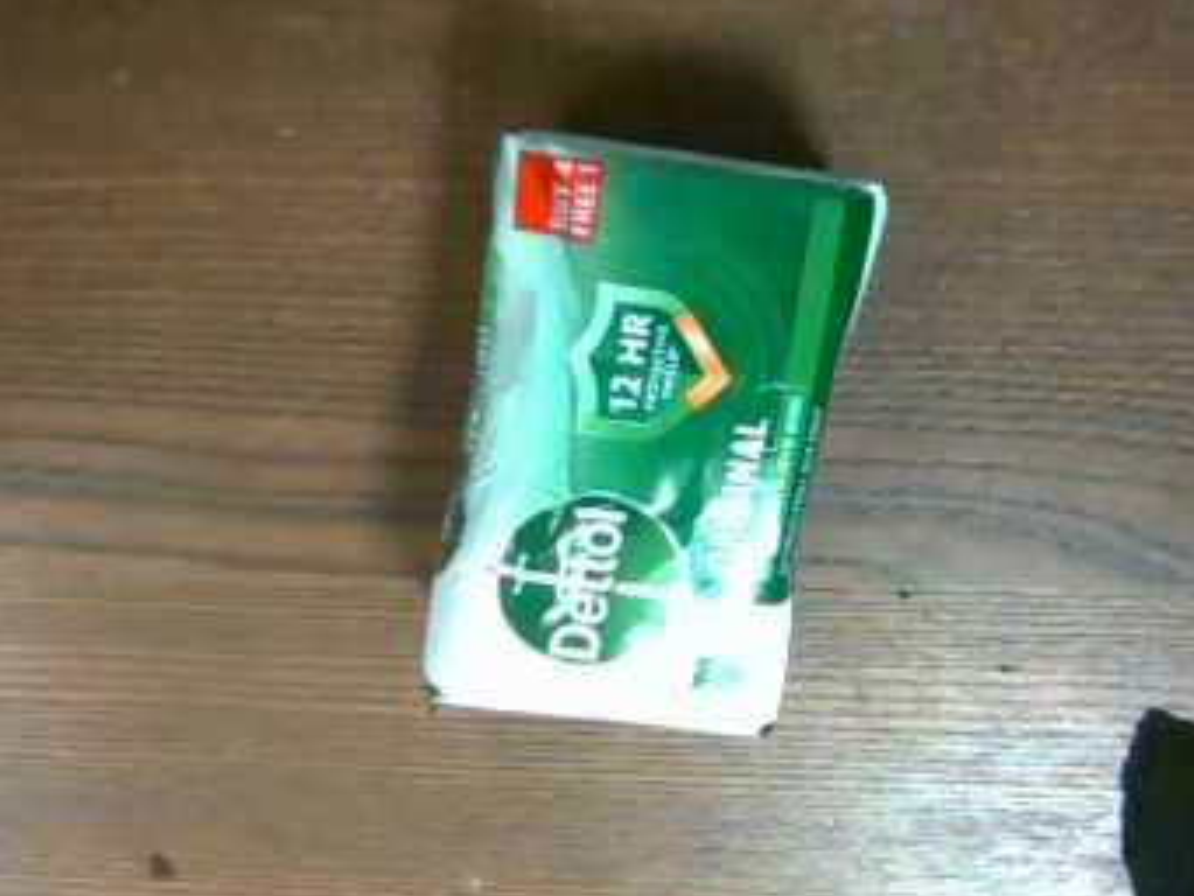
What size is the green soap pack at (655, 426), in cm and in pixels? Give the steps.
Physical span ≈ 8.6 cm
Opposite edges: (612, 720), (695, 156)
Span in pixels = √((695 - 612)² + (720 - 156)²) = 570 px
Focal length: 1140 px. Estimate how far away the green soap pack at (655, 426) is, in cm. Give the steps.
Distance = focal length × physical span / span in pixels = 1140 × 8.6 / 570 = 17.2 cm
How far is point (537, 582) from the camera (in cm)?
16.7
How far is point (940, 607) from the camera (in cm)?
19.7
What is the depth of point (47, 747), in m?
0.216
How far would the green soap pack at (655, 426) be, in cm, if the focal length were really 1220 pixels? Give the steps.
Distance = focal length × physical span / span in pixels = 1220 × 8.6 / 570 = 18.4 cm
